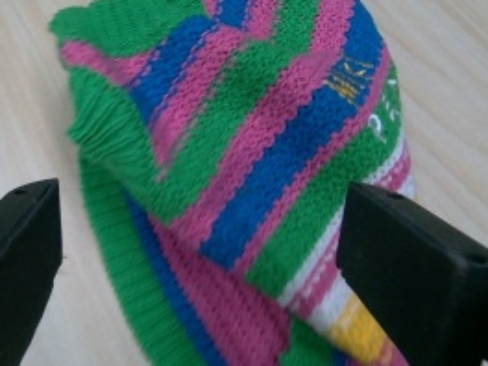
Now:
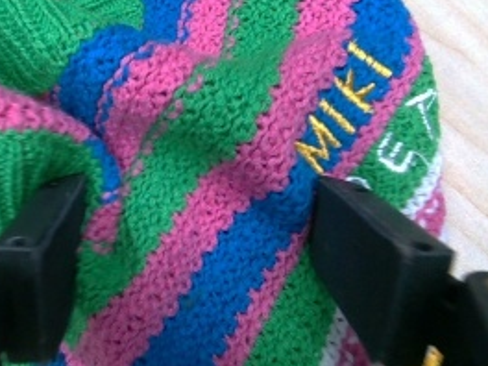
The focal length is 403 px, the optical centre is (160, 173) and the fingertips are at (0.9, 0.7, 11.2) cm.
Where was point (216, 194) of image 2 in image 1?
[261, 123]
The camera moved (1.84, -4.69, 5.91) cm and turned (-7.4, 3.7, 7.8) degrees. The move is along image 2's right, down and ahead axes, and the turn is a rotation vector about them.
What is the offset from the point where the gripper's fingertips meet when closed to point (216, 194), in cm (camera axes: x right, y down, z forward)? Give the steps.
Same point in image 1: (261, 123)
Lens distortion: small
Without the rotation = (261, 123) rotated by (7.4, -3.7, -7.8) degrees = (225, 58)
Disparity in y = 58 - 194 = -136 px
Pixels from centre = 58 - 173 = -115 px
Depth = (focal length × move down - pixels from centre × move ahead) / disparity = (403 × (-4.69) - (-115) × 5.91) / (-136) = (-1890.07 - (-679.65)) / (-136) = -1210.42 / (-136) = 8.9 cm
Right of the camera = (x - centre x) × depth / focal length = (216 - 160) × 8.9 / 403 = 1.2 cm
Down from the camera = (y - centre y) × depth / focal length = (194 - 173) × 8.9 / 403 = 0.5 cm
Offset = (right, down, depth) - fingertips = (1.2, 0.5, 8.9) - (0.9, 0.7, 11.2) = (0.3, -0.2, -2.3) cm
Between the fingers? yes
